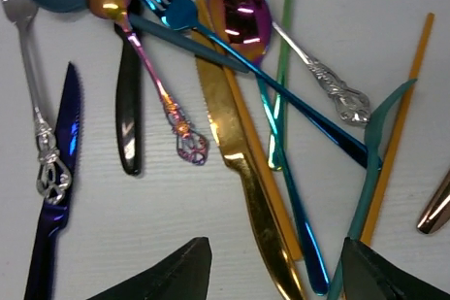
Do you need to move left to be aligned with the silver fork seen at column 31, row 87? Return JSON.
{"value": true}

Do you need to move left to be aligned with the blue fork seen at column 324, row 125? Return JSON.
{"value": false}

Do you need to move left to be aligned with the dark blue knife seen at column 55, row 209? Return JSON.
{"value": true}

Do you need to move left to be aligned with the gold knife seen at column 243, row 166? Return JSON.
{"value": true}

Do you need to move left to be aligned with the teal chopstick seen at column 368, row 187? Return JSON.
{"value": false}

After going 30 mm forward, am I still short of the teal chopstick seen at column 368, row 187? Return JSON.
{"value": true}

